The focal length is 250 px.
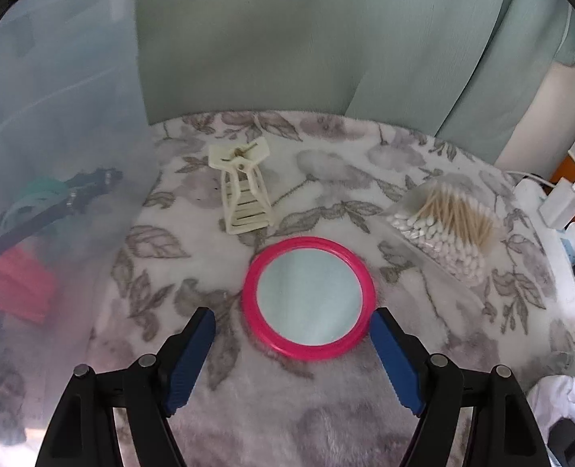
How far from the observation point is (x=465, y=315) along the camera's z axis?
0.121 meters

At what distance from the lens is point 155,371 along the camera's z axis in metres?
0.064

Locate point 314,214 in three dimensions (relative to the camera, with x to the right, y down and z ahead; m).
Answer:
(0.018, -0.013, 0.164)

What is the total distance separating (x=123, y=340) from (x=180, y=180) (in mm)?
127

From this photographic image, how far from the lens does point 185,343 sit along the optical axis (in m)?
0.081

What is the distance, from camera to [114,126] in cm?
11.3

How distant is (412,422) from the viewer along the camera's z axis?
8.4cm

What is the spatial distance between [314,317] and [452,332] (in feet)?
0.282

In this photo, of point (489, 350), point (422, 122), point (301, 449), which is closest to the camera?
point (301, 449)

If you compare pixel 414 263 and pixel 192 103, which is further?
pixel 192 103

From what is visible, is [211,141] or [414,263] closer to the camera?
[414,263]

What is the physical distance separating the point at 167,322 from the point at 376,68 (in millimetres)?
244

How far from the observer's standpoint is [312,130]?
0.224m

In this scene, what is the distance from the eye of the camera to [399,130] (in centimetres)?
22.5

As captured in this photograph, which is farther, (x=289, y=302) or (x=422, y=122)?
(x=422, y=122)

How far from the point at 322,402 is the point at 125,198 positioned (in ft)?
0.570

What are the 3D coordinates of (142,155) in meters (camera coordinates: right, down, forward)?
(-0.109, -0.060, 0.157)

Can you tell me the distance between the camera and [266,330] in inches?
4.50

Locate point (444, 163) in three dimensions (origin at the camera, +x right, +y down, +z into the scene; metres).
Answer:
(0.170, -0.079, 0.222)

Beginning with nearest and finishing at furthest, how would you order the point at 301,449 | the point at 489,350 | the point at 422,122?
the point at 301,449
the point at 489,350
the point at 422,122

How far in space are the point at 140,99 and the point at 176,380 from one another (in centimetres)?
17.1

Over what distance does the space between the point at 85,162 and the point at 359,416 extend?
19.2 centimetres

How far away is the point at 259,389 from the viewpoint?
0.321 ft
